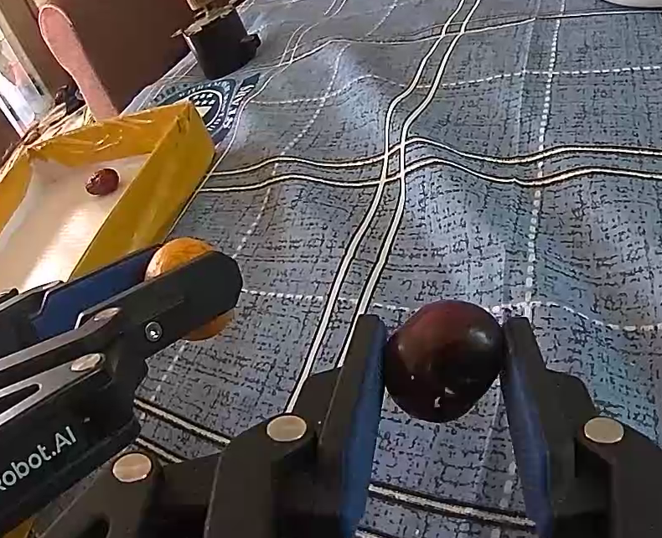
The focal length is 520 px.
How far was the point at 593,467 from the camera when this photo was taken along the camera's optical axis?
0.225 feet

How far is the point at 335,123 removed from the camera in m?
0.31

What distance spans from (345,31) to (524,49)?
0.597 ft

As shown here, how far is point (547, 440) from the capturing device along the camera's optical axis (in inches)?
2.95

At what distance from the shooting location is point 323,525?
7.2 cm

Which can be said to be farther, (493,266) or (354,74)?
(354,74)

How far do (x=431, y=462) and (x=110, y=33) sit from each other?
4.684 ft

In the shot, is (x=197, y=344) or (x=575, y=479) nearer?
(x=575, y=479)

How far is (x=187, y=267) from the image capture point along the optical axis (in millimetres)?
148

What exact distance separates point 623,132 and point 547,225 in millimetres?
64

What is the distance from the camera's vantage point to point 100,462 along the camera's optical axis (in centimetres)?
9.0

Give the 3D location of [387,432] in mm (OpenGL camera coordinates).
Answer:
(17, -55, -165)

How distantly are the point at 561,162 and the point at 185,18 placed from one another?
1496 millimetres

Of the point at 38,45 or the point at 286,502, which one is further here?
the point at 38,45

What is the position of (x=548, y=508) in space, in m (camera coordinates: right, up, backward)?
(0.030, -0.037, -0.066)

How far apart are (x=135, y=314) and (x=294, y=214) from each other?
13.8cm

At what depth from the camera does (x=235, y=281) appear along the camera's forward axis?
0.525 ft

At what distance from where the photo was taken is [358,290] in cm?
21.0

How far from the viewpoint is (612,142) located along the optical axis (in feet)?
0.64

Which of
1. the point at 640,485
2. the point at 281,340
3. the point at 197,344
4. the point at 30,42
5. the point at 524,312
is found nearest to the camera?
the point at 640,485

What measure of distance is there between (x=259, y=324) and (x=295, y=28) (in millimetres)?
341

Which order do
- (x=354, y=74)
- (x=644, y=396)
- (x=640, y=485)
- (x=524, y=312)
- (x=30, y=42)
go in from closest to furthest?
1. (x=640, y=485)
2. (x=644, y=396)
3. (x=524, y=312)
4. (x=354, y=74)
5. (x=30, y=42)

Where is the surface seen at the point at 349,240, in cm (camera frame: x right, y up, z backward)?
(0.8, 1.3, -23.0)
